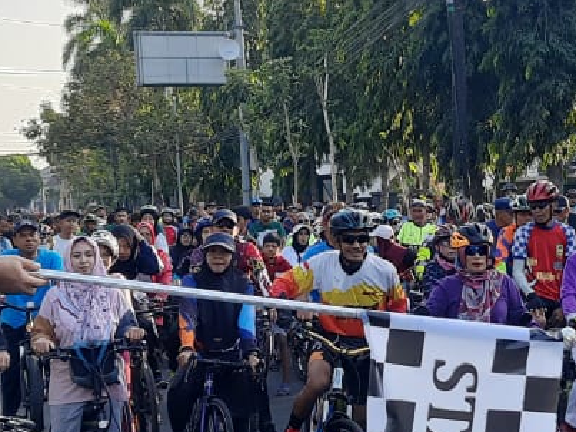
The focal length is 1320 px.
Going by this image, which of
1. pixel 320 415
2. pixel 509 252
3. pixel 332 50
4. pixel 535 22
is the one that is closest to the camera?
pixel 320 415

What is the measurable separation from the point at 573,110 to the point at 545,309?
72.4 feet

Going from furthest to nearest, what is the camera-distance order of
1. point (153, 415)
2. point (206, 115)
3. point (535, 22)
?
point (206, 115) → point (535, 22) → point (153, 415)

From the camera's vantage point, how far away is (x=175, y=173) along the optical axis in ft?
202

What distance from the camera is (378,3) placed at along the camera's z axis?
3705 centimetres

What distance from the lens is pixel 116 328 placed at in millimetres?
8408

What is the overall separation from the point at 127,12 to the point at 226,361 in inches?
1988

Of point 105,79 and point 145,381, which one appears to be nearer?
point 145,381

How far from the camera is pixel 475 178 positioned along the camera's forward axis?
1336 inches

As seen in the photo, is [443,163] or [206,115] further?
[206,115]

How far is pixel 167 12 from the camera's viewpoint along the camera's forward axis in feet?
185

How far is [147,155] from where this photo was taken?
190ft

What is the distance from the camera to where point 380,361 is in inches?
158

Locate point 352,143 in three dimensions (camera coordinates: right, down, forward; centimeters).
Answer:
(193, -212, 3948)

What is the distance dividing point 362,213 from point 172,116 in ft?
161

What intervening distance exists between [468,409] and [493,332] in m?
0.25

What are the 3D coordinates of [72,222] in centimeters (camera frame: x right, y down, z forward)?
(-202, 7, 1280)

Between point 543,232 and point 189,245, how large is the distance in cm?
535

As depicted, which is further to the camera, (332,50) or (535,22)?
(332,50)

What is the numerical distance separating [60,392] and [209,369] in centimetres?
92

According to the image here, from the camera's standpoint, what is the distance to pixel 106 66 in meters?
58.0

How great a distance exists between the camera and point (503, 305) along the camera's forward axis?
328 inches

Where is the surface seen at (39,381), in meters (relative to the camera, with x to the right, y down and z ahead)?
(-1.99, 1.34, 10.85)
